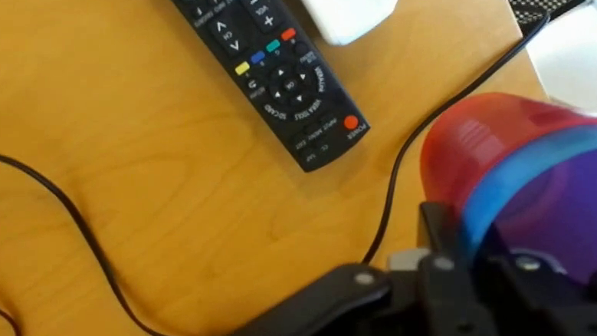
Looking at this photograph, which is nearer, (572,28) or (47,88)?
(47,88)

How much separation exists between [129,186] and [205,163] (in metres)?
0.050

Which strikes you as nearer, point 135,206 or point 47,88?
point 47,88

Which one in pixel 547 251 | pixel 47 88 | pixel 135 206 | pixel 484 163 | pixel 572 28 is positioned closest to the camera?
pixel 484 163

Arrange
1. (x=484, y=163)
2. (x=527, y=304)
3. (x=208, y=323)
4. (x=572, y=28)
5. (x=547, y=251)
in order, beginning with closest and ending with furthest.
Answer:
(x=527, y=304), (x=484, y=163), (x=547, y=251), (x=208, y=323), (x=572, y=28)

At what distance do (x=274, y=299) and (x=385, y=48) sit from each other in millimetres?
190

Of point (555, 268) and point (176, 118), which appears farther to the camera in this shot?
point (176, 118)

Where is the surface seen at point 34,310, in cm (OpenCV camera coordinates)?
(-17.6, 9.6, 39.1)

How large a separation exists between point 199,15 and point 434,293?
0.794 ft

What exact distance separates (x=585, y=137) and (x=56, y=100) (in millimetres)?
303

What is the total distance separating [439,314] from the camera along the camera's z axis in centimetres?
9.7

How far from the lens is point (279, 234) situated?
15.15 inches

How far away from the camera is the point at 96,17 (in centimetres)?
33.5

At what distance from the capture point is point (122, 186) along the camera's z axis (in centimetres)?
36.8

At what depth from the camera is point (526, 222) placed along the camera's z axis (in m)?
0.205

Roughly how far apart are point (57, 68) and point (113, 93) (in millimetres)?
33

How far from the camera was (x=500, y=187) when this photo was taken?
0.142 meters

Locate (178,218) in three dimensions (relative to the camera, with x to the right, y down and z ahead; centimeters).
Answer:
(-7.8, 3.3, 37.7)

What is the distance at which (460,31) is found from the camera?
1.135 feet

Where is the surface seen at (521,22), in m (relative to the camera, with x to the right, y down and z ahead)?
(0.276, -0.180, 0.680)

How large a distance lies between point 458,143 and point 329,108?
0.534 ft

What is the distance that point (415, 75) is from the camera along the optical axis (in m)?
0.354

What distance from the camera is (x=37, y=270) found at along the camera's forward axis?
382 millimetres
